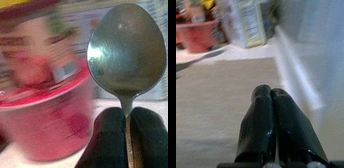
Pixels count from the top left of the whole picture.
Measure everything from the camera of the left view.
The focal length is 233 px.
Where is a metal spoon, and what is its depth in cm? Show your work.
Pixel: (127, 49)
Endpoints: (97, 83), (156, 24)
Size in the image = √((156 - 97)² + (83 - 24)²) = 83 px
True size ≈ 4.5 cm
Distance = focal length · true size / size in the image = 233 · 4.5 / 83 = 12.6 cm
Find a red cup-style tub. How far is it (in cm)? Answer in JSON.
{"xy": [39, 119], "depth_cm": 23.2}
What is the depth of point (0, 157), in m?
0.289
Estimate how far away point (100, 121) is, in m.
0.094
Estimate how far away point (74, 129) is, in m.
0.255
